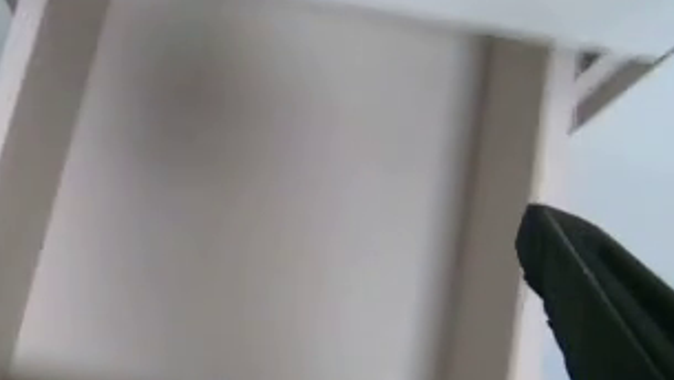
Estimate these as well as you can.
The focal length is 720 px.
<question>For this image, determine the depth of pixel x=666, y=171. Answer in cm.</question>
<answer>62.0 centimeters</answer>
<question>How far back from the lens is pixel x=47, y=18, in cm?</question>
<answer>44.3 centimeters</answer>
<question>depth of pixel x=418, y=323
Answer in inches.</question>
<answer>22.2 inches</answer>
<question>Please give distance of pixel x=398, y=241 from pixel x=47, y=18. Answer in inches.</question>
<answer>12.0 inches</answer>
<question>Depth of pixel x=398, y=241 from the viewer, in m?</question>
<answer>0.578 meters</answer>
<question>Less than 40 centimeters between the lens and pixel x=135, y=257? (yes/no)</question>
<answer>No</answer>
